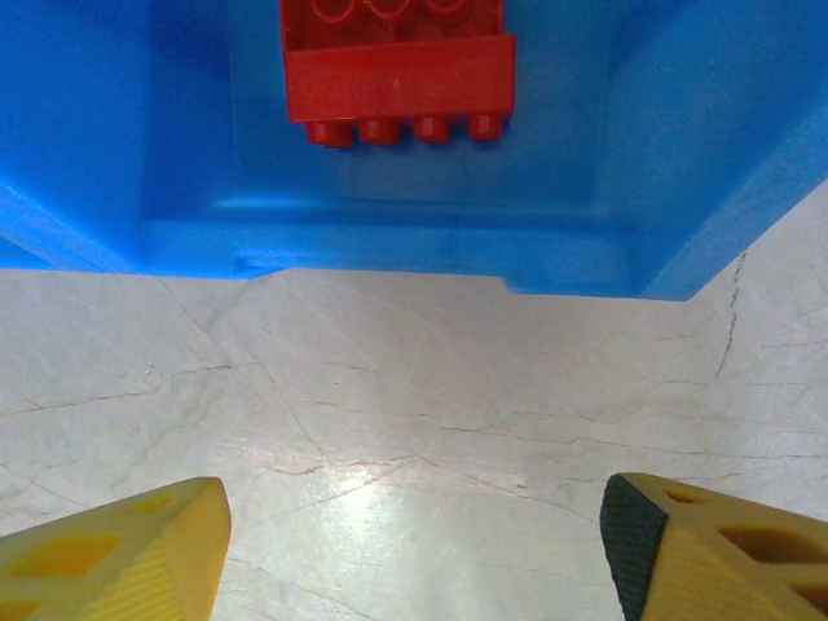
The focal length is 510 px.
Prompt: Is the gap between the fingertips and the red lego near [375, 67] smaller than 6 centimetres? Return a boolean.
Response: false

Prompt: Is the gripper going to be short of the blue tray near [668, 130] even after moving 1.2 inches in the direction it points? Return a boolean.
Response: true

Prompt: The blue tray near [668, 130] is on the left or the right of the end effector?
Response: right

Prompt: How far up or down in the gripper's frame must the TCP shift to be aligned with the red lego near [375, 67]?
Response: up by 7.1 centimetres

